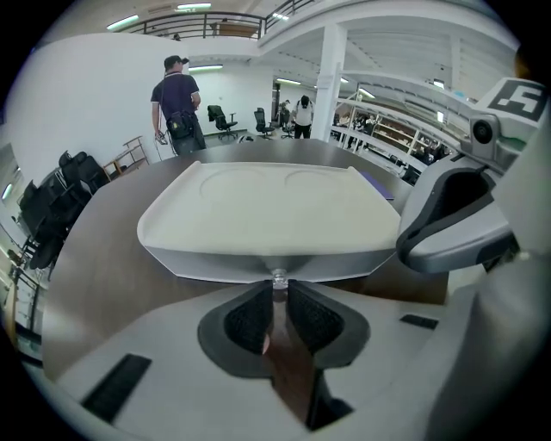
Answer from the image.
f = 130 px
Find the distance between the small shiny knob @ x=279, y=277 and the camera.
11.8 cm.
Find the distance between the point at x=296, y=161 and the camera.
41.1 cm.
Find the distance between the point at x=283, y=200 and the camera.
12.8 cm.
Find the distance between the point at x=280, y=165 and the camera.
18.0 cm.
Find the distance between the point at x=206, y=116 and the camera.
336.3 cm.
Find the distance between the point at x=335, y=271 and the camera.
13.0 cm.
